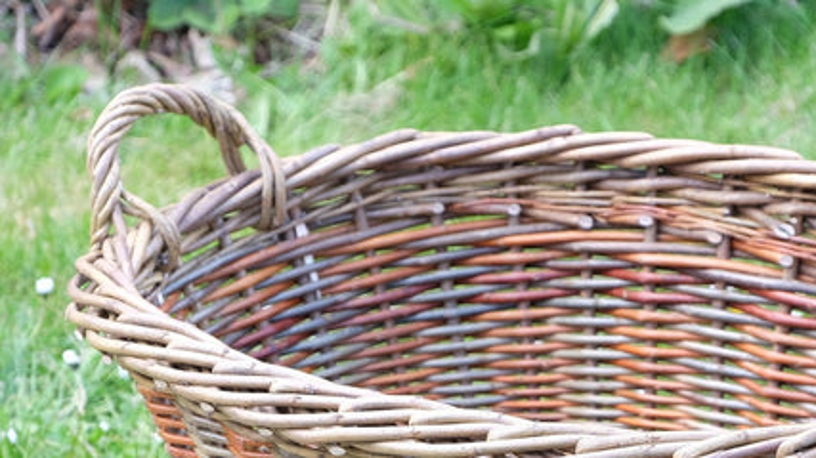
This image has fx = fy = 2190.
[request] Hey, how wide's the basket handle (m)? Tell me briefly.
[reply] Something like 0.12 m.
[request] Can you tell how far the basket handle is from the camera (m)? Tell me briefly.
[reply] 1.44 m from the camera.
